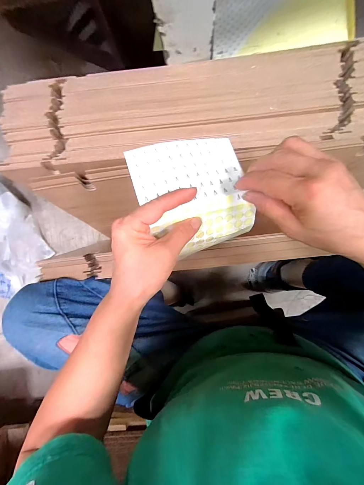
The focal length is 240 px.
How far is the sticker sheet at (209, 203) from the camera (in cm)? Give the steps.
Edges: (172, 140), (209, 247)
Real size ~ 12.8 cm
Size in the image = sqrt((209 - 172)**2 + (247 - 140)**2) = 113 px
Depth = focal length * real size / size in the image = 240 * 12.8 / 113 = 27.2 cm
